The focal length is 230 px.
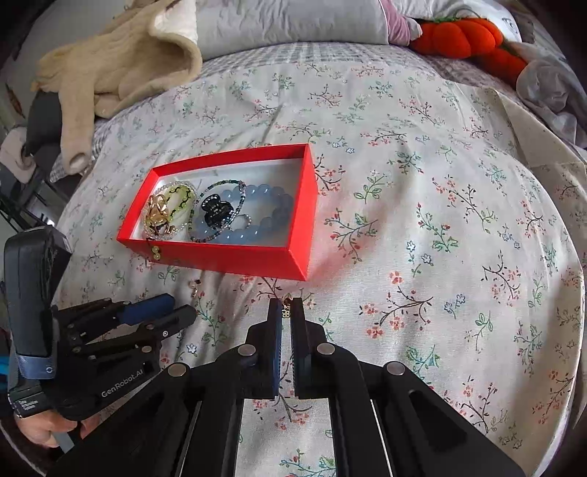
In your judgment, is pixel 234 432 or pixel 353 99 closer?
pixel 234 432

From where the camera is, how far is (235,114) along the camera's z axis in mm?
347

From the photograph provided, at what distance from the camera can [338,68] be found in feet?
0.982

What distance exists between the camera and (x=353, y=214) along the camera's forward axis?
193 millimetres

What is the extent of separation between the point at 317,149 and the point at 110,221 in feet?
1.047

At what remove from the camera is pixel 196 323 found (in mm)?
181

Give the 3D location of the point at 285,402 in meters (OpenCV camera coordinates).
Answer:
(-0.001, 0.107, 0.130)

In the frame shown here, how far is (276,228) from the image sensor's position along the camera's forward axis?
0.499 feet

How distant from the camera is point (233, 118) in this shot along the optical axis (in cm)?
34.5

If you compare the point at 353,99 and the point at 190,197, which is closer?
the point at 190,197

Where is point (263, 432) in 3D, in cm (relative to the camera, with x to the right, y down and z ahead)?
(-1.6, 12.9, 11.9)

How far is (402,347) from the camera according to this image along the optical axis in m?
0.137

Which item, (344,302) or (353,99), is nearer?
(344,302)

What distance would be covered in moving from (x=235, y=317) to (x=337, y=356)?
11.7 centimetres

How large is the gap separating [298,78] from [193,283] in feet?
1.214

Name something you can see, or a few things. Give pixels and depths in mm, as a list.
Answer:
- red box (234, 257): 152 mm

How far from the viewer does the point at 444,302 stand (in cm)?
14.2

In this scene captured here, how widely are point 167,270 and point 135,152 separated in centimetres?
33.1
